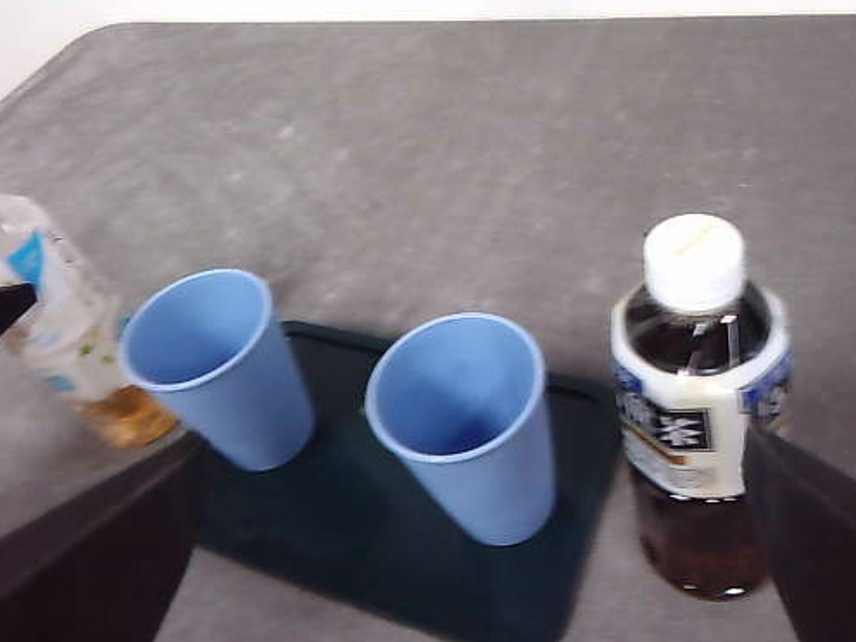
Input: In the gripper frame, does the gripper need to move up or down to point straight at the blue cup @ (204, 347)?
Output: down
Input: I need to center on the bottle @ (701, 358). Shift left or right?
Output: right
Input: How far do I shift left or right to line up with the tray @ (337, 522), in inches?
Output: left by 3.1
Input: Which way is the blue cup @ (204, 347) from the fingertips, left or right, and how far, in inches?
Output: left by 6.3
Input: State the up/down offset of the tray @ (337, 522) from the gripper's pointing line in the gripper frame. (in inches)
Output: down by 8.5
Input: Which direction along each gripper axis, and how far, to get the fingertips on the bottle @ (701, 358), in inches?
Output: right by 2.9, down by 1.9 and forward by 5.0
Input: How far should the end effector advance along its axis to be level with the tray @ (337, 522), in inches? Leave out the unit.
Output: 9.8
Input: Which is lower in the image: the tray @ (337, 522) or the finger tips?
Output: The tray @ (337, 522).
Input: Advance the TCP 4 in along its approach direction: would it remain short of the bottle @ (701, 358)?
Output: Yes.
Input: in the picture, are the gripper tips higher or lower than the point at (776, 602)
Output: Higher.
